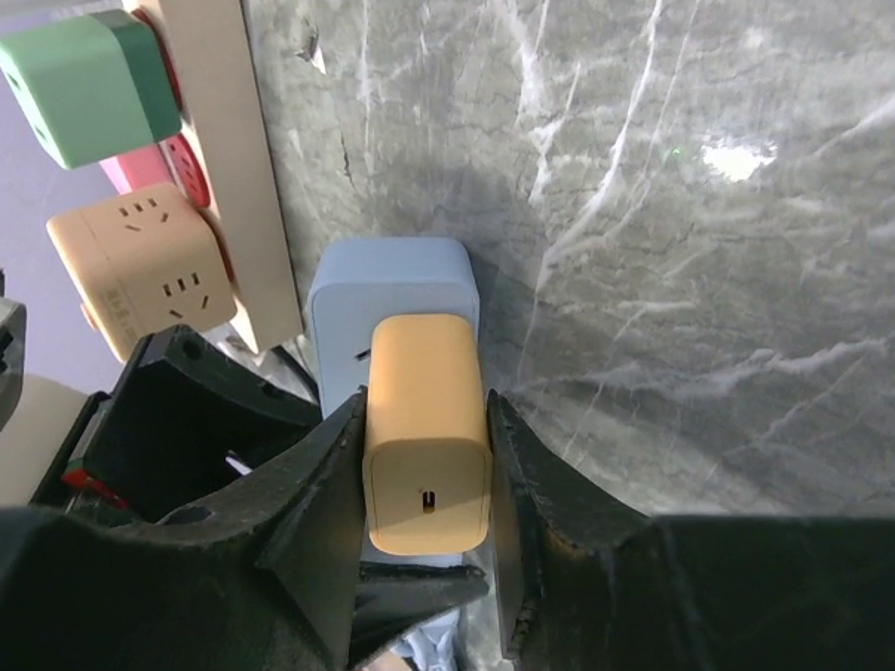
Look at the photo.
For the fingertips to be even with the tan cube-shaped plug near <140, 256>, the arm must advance 0.10 m.
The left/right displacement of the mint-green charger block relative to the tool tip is 0.12 m left.
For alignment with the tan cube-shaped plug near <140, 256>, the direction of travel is left.
